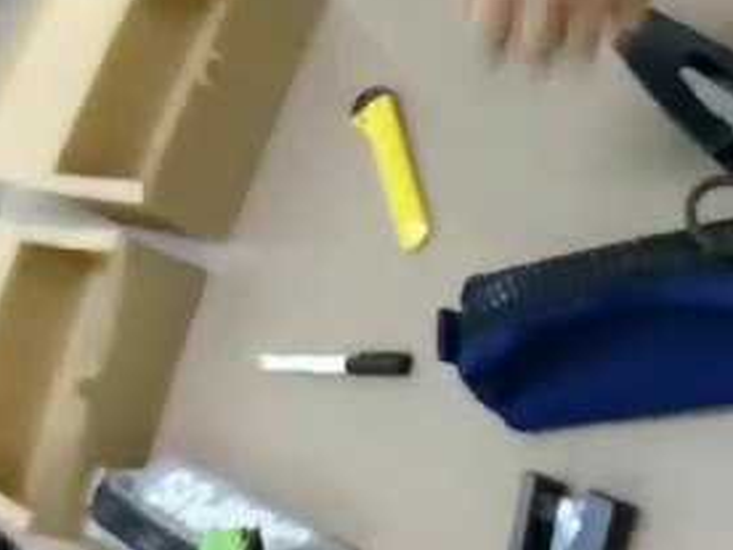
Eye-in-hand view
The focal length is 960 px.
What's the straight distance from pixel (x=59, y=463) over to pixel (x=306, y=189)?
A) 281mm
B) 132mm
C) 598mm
A)

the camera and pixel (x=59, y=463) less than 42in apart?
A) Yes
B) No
A)

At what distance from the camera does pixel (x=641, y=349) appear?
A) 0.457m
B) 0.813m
A)

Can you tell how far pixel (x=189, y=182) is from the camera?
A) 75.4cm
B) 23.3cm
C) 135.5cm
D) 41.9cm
A)

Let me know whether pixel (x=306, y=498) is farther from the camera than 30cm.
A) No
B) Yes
B)

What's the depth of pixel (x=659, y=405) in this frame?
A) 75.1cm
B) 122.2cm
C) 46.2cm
C)

